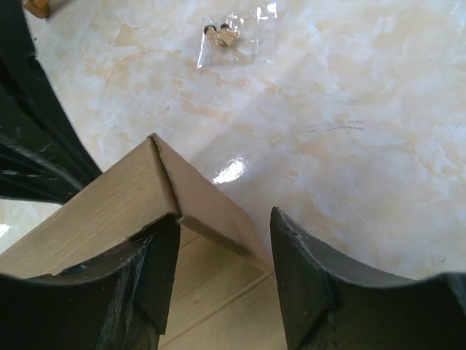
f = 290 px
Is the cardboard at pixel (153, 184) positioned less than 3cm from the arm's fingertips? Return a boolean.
false
